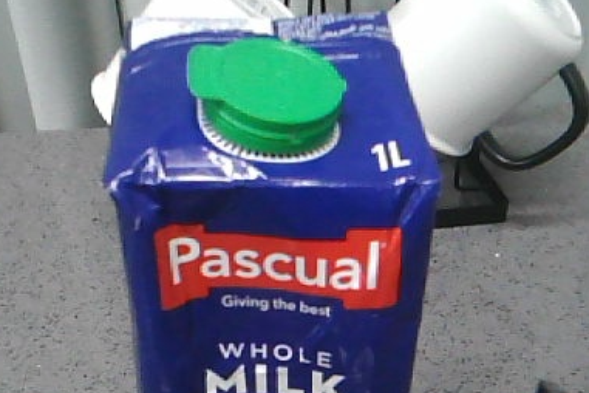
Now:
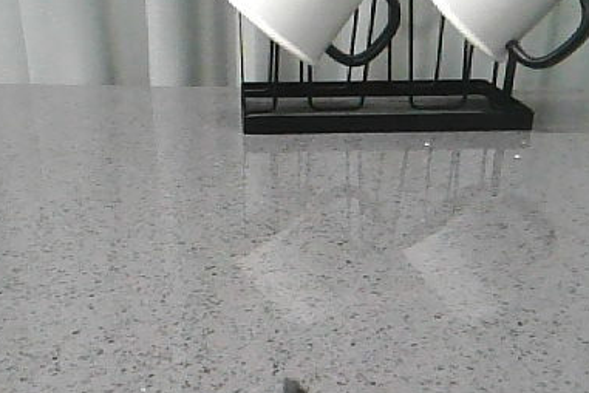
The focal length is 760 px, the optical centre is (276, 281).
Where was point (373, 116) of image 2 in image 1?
hidden
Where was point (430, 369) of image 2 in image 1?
out of view
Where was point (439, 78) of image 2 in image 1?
hidden
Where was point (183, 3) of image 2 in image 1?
[64, 30]
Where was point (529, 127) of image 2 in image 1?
[502, 219]
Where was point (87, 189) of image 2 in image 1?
out of view
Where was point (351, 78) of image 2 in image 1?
hidden
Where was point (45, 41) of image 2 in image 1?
out of view
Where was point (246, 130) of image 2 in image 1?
hidden
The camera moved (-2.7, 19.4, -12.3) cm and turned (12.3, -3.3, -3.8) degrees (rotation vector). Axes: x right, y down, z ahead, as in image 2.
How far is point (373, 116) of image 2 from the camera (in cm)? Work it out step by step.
In image 1: hidden, so can't triangulate
Depth by eye ≈ 58.7 cm
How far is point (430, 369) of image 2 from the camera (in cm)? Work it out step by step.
In image 1: out of view, so can't triangulate
Depth by eye ≈ 28.6 cm
